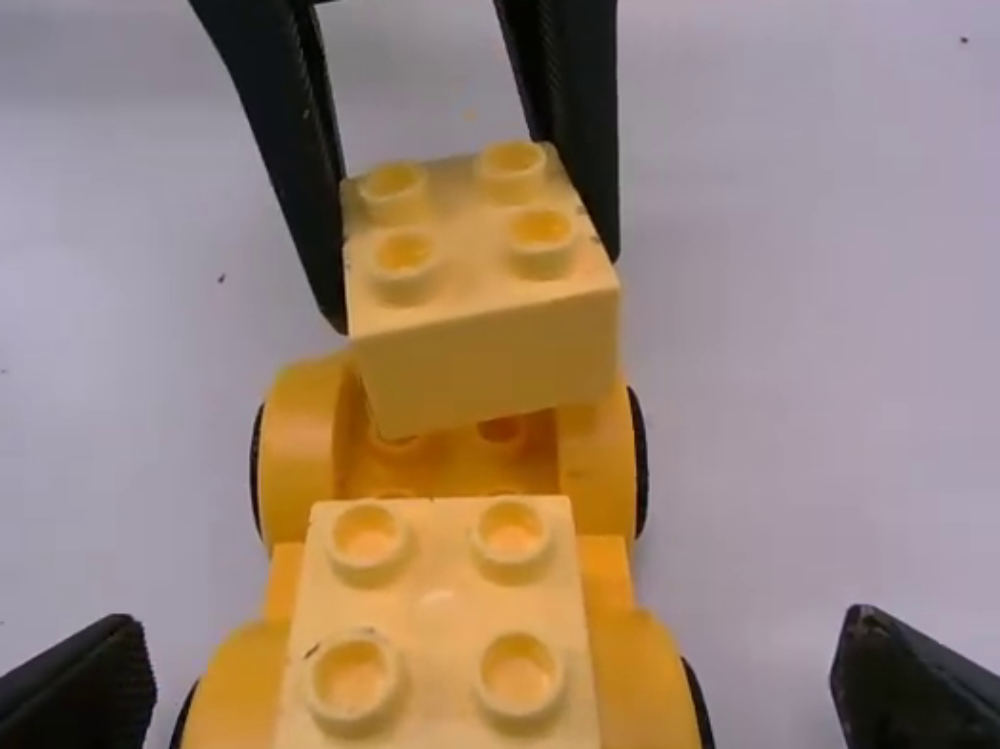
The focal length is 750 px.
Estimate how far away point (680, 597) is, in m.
0.124
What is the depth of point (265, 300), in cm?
18.1
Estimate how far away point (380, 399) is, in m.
0.095
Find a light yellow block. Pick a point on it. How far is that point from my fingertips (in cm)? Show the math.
Where the fingertips would meet: pixel (489, 652), depth ≈ 9.5 cm
Light yellow block: pixel (437, 698), depth ≈ 7.3 cm
Forward = object depth − fingertip depth = 7.3 − 9.5 = -2.2 cm
Right of the fingertips ≈ -0.5 cm
Down from the fingertips ≈ -0.4 cm
Straight-line distance = √(forward² + right² + down²) = √((-2.2)² + (-0.5)² + (-0.4)²) = 2.3 cm
